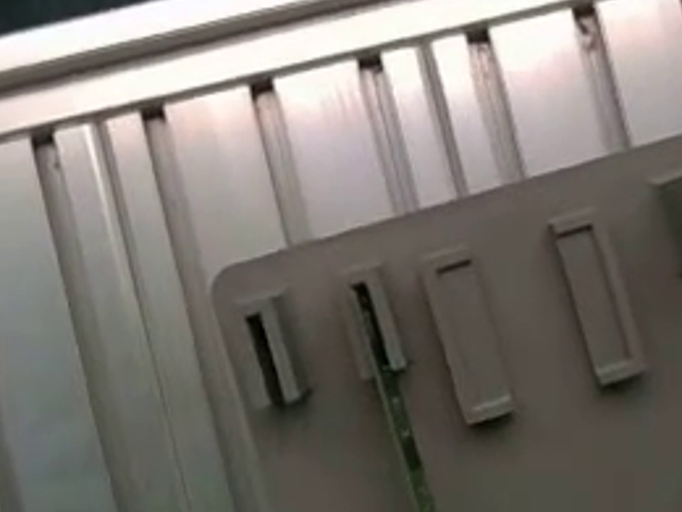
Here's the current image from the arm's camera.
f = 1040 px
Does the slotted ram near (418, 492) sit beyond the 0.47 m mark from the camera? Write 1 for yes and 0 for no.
0

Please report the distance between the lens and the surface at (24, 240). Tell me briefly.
Estimated at 0.386 m.

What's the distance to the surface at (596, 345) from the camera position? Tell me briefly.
Depth: 0.349 m.

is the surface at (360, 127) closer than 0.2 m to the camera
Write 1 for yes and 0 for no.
0

